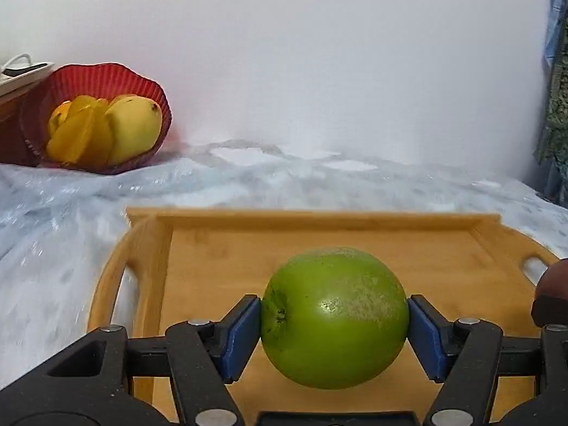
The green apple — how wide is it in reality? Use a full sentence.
The estimated width of the green apple is 52 mm.
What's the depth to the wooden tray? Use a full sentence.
The camera sees the wooden tray at a depth of 306 mm.
